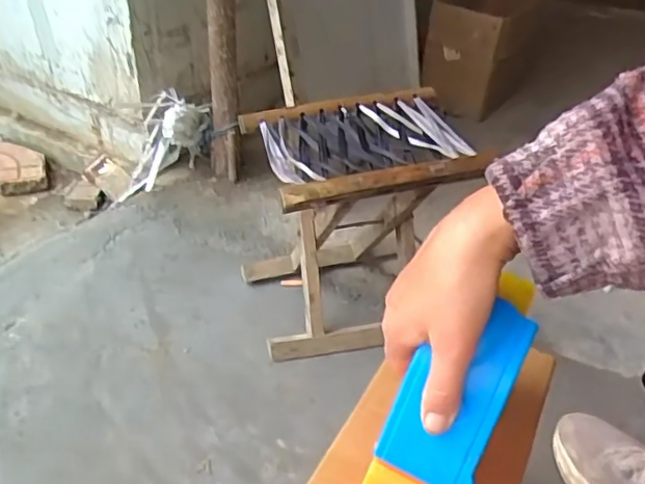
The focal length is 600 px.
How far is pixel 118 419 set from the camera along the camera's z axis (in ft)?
2.34

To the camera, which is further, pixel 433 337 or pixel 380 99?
pixel 380 99

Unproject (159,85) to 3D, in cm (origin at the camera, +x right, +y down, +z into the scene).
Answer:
(-30.2, -28.9, 109.1)

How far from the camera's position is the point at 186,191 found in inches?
43.00

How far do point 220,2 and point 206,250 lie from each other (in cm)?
39.8

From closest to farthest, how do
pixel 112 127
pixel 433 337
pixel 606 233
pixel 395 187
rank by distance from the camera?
pixel 606 233, pixel 433 337, pixel 395 187, pixel 112 127

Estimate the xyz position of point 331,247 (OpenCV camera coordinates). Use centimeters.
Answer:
(1.5, 0.9, 96.1)

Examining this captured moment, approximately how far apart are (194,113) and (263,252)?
28.7cm

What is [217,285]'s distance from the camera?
2.995 ft

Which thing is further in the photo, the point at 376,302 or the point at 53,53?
the point at 53,53

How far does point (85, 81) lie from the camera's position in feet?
3.69

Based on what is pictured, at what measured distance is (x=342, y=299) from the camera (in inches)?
35.69

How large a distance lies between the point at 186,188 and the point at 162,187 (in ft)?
0.15

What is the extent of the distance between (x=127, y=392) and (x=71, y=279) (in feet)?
0.81

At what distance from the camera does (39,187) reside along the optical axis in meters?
1.16

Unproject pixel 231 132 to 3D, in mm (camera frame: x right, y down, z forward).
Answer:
(-165, -197, 1067)

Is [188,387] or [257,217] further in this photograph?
[257,217]

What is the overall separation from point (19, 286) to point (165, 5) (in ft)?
1.79

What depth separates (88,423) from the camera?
27.70 inches

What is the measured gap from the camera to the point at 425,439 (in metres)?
0.37

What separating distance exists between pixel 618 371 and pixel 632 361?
0.02 meters

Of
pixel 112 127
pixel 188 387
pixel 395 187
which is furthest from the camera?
pixel 112 127

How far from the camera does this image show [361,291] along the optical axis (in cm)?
93.1
